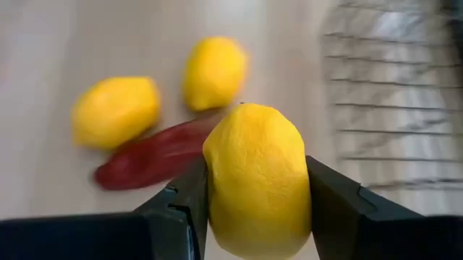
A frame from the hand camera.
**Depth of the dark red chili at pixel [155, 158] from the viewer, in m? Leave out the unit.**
0.174

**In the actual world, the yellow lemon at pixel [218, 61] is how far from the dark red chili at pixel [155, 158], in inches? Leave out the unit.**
3.4

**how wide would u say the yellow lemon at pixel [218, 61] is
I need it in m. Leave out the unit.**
0.046

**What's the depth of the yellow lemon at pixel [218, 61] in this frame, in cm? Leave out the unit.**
18.3

